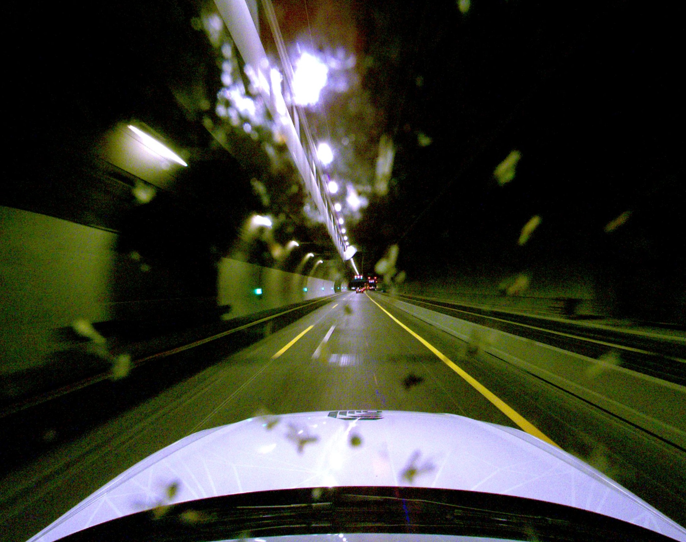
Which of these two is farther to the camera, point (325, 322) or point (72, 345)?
point (325, 322)

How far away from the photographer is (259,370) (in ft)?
20.4

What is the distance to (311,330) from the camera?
486 inches

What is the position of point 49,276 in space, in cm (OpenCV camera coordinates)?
(-617, 12, 715)

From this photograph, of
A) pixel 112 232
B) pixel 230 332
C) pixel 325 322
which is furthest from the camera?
pixel 325 322

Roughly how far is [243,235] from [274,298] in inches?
403

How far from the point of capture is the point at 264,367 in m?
6.58

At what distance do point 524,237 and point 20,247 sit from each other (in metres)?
20.7

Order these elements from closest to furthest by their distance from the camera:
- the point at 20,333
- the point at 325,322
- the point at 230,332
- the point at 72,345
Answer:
the point at 20,333, the point at 72,345, the point at 230,332, the point at 325,322

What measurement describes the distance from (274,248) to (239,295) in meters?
5.14

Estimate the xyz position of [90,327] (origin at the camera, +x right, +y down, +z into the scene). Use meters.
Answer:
(-6.00, 1.34, 8.02)

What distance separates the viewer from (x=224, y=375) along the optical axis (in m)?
6.01

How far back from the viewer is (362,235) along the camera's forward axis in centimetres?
4197

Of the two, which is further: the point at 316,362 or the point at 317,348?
the point at 317,348

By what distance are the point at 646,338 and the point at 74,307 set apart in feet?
47.8

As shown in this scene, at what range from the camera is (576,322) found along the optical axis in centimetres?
1301

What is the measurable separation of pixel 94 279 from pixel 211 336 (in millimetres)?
3809

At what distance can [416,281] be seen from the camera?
193ft

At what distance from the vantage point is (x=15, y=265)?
21.3 ft

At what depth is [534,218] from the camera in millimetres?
16769

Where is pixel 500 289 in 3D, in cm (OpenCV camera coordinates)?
(1133, 128, 2350)

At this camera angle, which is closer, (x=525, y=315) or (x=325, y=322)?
(x=325, y=322)

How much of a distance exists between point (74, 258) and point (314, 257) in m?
30.1
